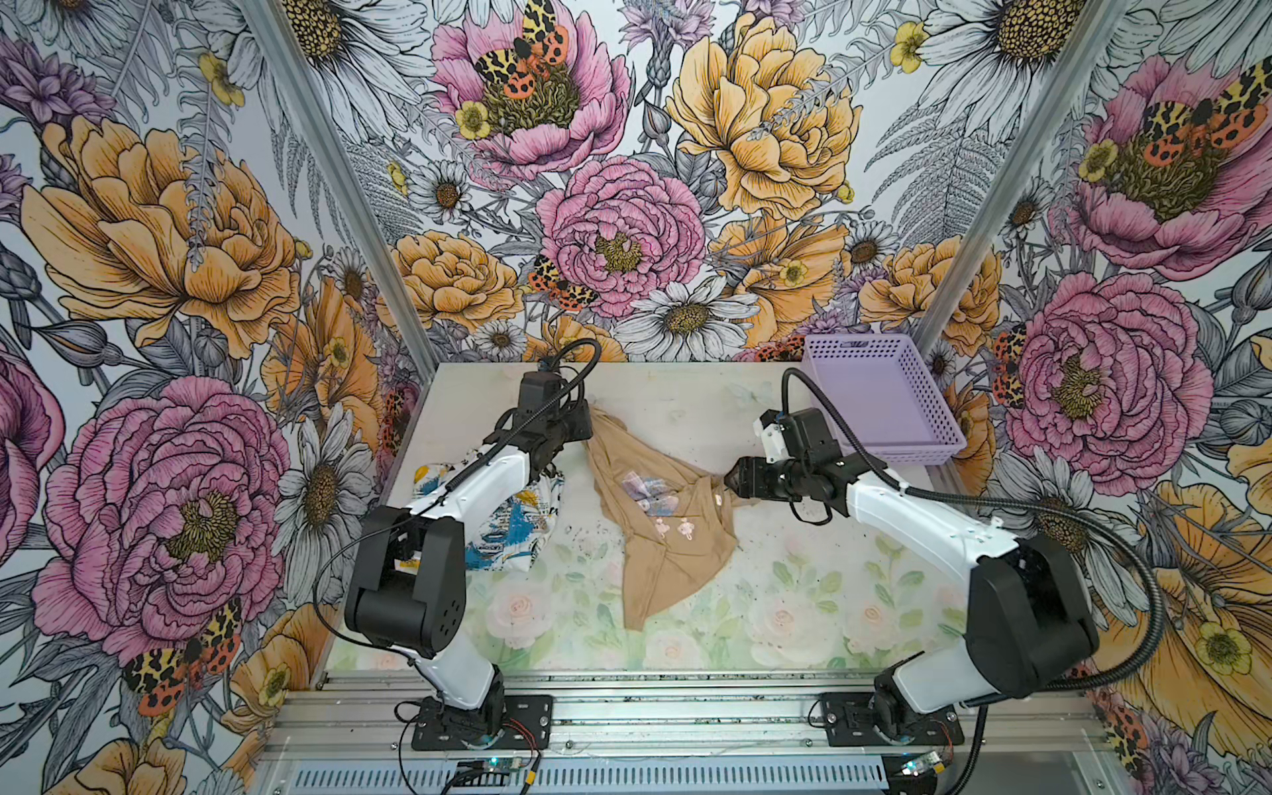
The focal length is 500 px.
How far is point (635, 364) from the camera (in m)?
1.275
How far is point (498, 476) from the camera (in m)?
0.589
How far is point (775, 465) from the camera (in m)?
0.801
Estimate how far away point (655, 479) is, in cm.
102.0
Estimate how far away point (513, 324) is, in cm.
118.4
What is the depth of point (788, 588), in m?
0.884
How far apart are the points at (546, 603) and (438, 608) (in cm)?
43.4
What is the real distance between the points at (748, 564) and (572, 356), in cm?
66.2
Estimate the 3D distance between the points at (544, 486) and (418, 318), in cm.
51.9
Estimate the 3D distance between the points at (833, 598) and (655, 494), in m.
0.368
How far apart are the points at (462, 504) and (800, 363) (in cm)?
93.6
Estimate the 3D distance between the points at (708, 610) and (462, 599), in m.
0.484
